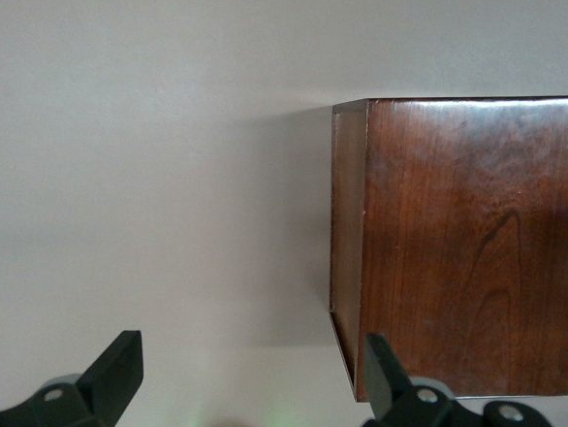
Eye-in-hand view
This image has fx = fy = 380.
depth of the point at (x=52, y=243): 61 cm.
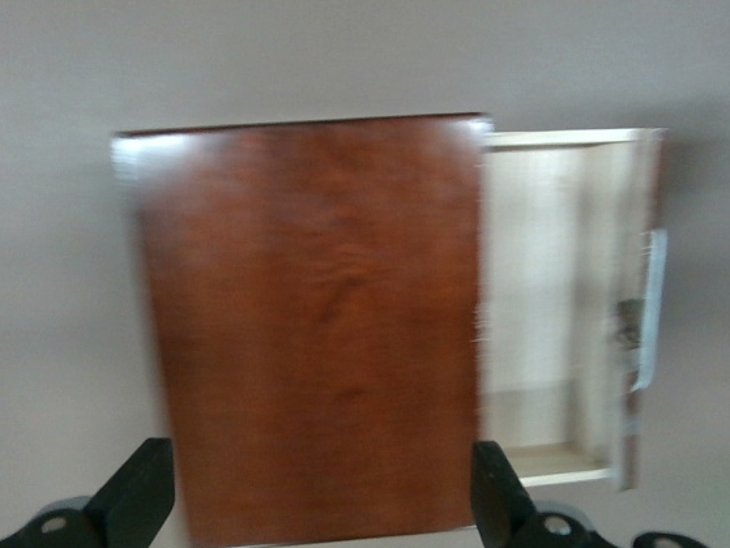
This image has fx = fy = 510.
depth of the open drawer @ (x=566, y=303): 50 cm.
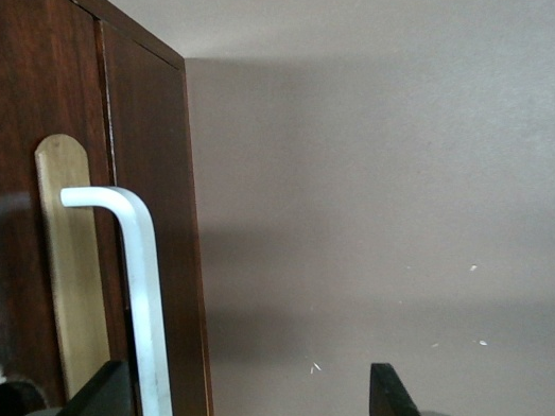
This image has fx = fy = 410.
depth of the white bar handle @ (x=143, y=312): 15 cm.
